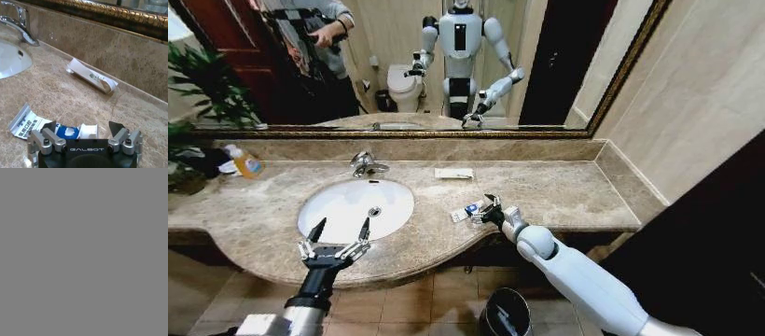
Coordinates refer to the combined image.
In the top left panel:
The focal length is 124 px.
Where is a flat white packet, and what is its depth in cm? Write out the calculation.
Pixel: (92, 78)
Endpoints: (68, 63), (114, 89)
Apparent size = √((114 - 68)² + (89 - 63)²) = 53 px
Physical size ≈ 16.0 cm
Depth = focal length × physical size / apparent size = 124 × 16.0 / 53 = 37.4 cm
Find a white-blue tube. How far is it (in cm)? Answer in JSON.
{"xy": [32, 123], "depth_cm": 23.2}
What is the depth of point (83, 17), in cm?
48.7
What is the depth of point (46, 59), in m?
0.488
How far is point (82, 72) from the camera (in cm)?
37.6
